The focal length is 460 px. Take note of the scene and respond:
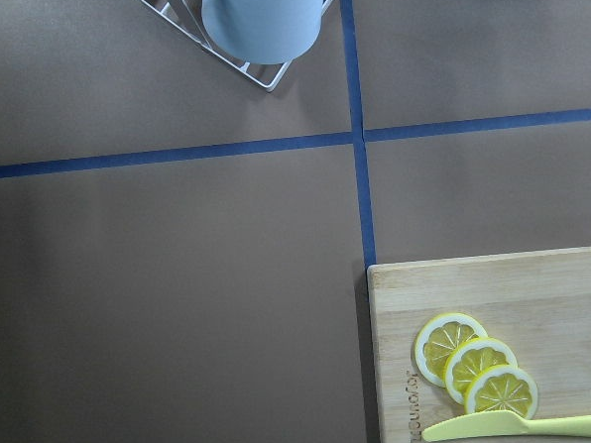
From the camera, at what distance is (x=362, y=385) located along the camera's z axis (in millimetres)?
382

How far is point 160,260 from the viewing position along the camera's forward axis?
382mm

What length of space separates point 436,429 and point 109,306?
282mm

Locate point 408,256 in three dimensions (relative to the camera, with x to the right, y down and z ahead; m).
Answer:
(0.093, 0.029, 0.379)

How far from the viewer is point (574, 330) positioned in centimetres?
36.5

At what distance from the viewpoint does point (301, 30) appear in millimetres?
270

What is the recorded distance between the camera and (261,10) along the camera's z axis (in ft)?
0.814

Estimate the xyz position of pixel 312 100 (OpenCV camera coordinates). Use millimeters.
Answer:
(14, -99, 378)

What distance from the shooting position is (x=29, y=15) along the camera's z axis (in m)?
0.380

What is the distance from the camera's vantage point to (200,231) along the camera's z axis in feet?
1.251

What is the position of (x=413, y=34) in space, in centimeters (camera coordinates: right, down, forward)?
(9.7, -15.3, 37.6)

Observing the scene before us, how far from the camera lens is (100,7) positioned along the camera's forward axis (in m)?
0.379

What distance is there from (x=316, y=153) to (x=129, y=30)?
185 millimetres

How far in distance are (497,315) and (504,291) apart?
0.020 meters

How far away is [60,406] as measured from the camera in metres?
0.385

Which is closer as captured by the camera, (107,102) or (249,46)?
(249,46)

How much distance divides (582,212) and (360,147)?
19.0cm

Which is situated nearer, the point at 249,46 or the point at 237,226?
the point at 249,46

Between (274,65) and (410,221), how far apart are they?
16.9cm

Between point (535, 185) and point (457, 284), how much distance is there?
0.106 meters

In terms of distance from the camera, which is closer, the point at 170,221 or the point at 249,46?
the point at 249,46
